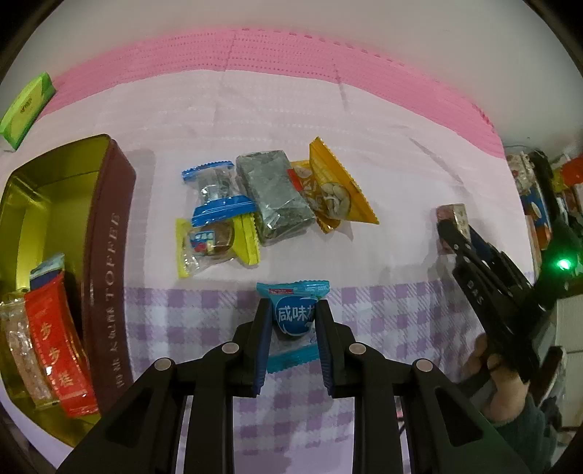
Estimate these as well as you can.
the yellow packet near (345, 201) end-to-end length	5.8cm.
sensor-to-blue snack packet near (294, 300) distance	12.4cm.
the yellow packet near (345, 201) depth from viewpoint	14.2cm.
